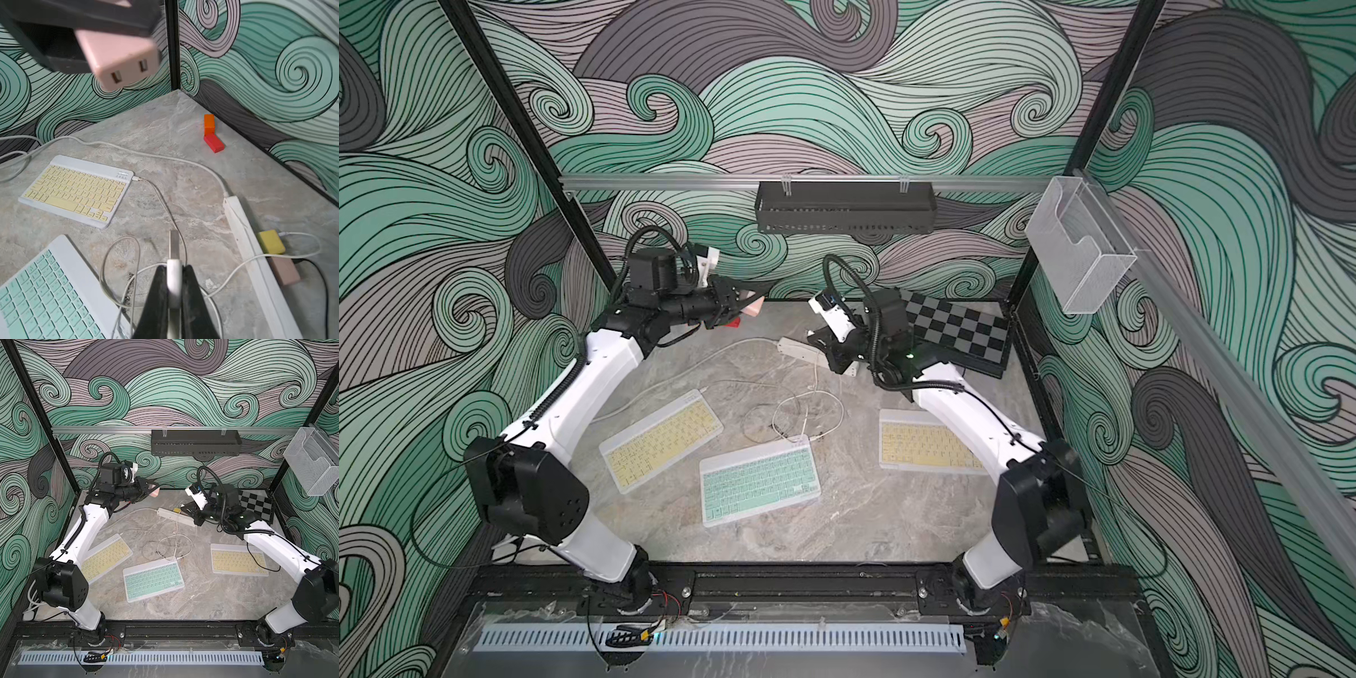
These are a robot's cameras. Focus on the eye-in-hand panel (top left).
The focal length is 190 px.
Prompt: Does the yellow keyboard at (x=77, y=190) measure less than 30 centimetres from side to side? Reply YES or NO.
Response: YES.

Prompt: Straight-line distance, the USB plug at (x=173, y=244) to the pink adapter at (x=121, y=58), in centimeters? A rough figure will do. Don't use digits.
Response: Ten centimetres.

